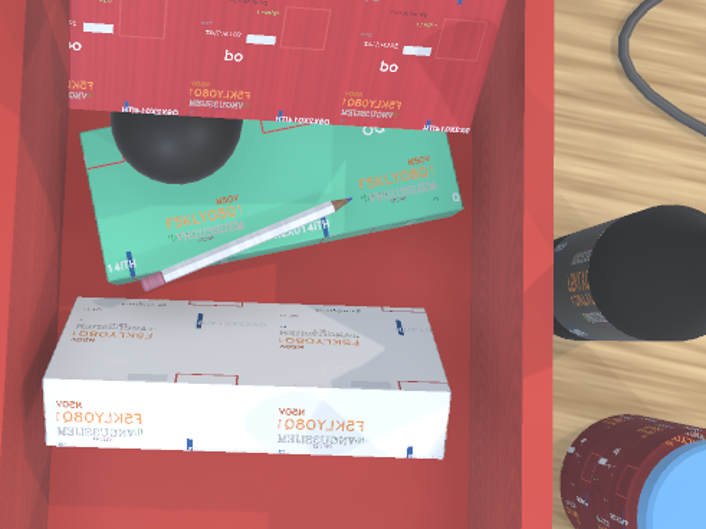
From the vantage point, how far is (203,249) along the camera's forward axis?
546 millimetres

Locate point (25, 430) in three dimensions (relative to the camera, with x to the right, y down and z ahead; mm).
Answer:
(-161, 82, 500)

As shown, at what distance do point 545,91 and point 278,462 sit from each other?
9.78 inches

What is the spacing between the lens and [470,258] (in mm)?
597

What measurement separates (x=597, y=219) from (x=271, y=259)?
188 millimetres

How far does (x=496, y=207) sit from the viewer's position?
53.6 cm

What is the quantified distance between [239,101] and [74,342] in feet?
0.497

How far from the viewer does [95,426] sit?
487 mm

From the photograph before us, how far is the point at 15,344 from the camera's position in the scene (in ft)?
1.548

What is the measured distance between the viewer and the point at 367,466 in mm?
583

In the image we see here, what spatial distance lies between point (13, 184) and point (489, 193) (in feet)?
0.802

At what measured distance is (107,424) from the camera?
1.598 ft

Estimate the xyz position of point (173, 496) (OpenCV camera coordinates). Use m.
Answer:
(-0.100, 0.129, 0.572)

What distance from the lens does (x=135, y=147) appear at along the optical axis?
19.39 inches

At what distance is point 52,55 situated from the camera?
0.530m

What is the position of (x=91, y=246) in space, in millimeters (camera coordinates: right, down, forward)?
(-148, -10, 577)
